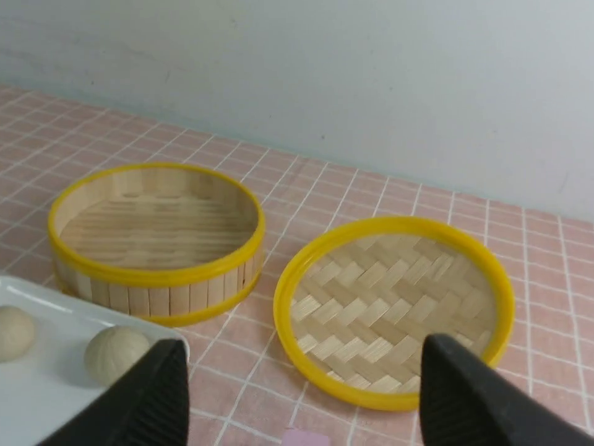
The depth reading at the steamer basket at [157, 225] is 0.649 m.
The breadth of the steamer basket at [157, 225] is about 0.207 m.
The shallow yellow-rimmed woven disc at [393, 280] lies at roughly 0.582 m from the camera.
